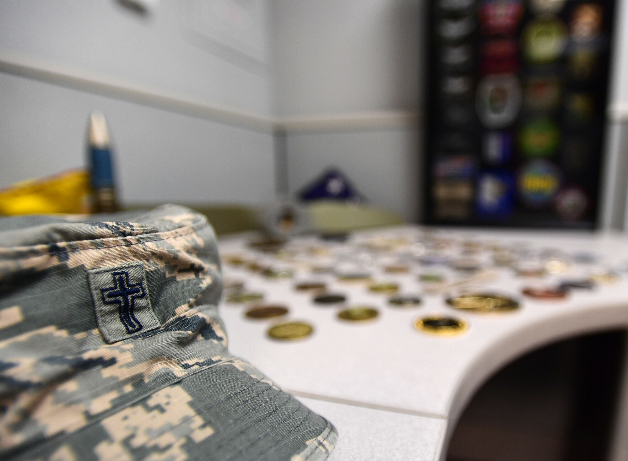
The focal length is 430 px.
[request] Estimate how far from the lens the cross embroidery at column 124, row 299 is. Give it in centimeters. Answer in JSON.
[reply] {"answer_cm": 17.6}
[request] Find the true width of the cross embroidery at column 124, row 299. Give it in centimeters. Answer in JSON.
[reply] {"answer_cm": 1.7}
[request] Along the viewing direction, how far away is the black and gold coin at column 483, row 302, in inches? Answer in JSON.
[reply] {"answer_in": 14.4}
